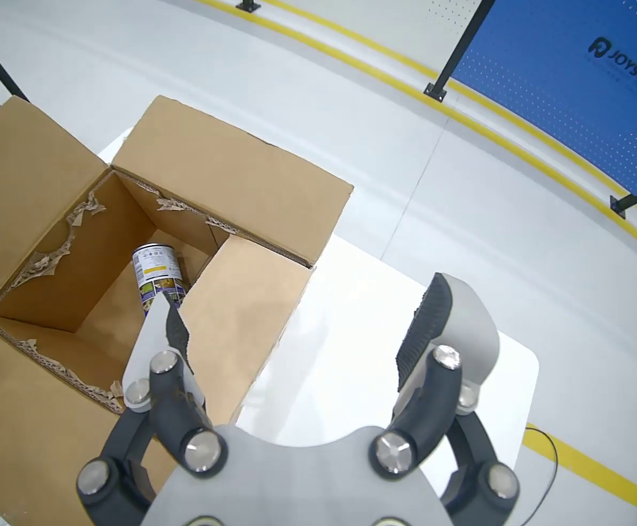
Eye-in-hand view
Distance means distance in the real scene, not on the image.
- direct distance point (x=177, y=235)–point (x=188, y=229): 0.075 m
- sensor-to-blue perforated panel at (x=562, y=63) distance: 1.261 m
- depth to point (x=177, y=235): 0.444 m
